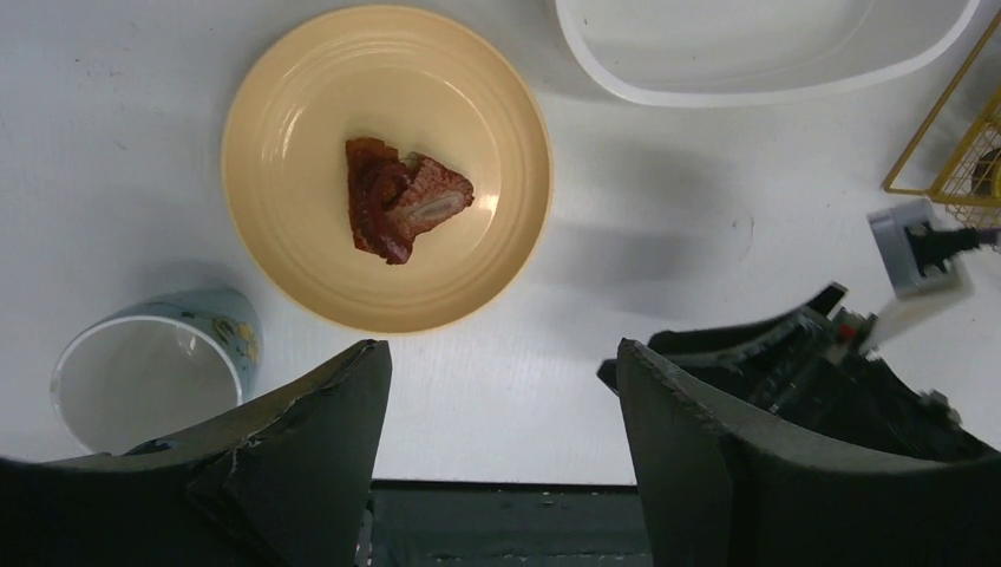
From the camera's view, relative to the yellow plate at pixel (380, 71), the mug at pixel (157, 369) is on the left.
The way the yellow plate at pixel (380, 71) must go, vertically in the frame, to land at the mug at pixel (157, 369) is down.
